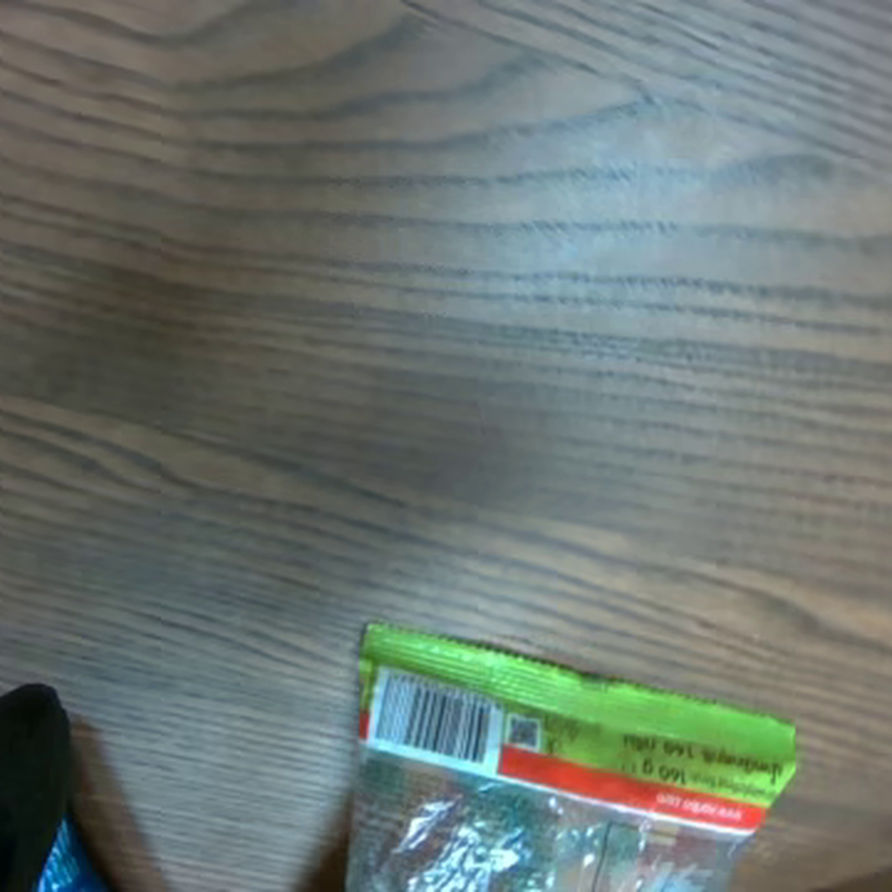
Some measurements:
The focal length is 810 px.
Does the gripper move toward the barcode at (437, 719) when it travels right?
Options: Yes | No
Answer: No
If the fingertips moved straight toward the QR code and could travel 20 cm, would they fall short of it?
Options: No | Yes
Answer: No
Suppose the gripper slides to the right. Is it moving away from the packet?
Options: Yes | No
Answer: No
